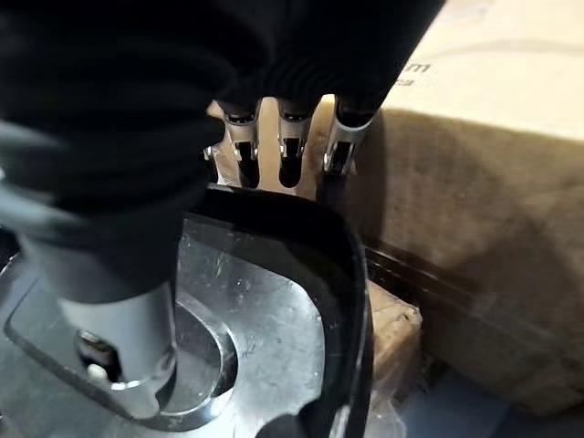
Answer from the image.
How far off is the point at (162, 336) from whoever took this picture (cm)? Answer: 7.1
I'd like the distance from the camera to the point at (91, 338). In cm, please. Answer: 6.2
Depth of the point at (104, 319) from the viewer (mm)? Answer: 60
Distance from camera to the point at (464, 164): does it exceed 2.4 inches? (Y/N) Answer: Y
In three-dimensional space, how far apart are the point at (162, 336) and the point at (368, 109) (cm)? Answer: 9.8
